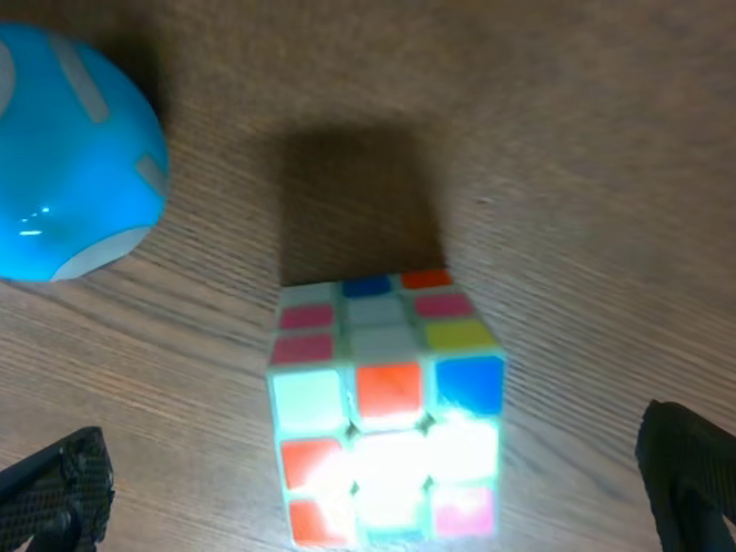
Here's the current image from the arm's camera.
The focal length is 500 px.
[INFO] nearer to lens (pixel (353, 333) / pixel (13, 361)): pixel (353, 333)
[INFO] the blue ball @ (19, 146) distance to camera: 4 inches
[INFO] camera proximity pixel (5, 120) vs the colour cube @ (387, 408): pixel (5, 120)
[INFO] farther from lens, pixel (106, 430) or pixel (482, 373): pixel (106, 430)
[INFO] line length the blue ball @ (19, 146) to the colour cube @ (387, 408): 4 inches
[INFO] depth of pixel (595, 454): 8 inches
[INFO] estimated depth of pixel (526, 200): 6 inches
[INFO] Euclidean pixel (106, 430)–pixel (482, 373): 6 inches
